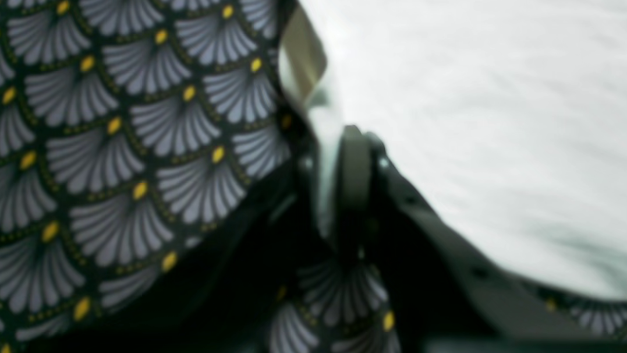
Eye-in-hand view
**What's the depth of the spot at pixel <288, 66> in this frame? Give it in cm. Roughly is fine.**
It's 12 cm away.

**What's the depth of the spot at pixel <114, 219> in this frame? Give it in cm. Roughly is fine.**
It's 11 cm away.

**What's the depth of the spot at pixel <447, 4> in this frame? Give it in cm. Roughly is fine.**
It's 13 cm away.

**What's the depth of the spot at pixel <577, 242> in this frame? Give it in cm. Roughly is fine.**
It's 11 cm away.

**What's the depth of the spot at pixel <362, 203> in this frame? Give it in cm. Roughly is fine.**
It's 10 cm away.

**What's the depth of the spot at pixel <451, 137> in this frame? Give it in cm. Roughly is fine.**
It's 12 cm away.

